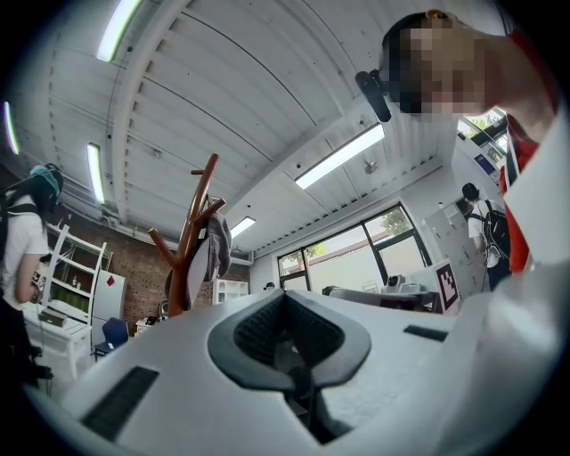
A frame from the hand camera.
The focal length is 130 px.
Relative to the cap @ (215,247), how far back does pixel (386,180) sit?

~1.86 m.

How far off is the rack @ (191,234) from whoever took this picture?

~0.27 m.

Based on this photo, what's the distance between the cap @ (215,247) and pixel (252,194)?

~1.70 m.

Which of pixel (342,252) and pixel (392,284) is at the front, depth-wise?

Pixel (392,284).

Of pixel (329,280) and pixel (252,194), which lies nearer to the camera?

Pixel (252,194).

which is deeper pixel (252,290) or pixel (205,132)

Pixel (252,290).

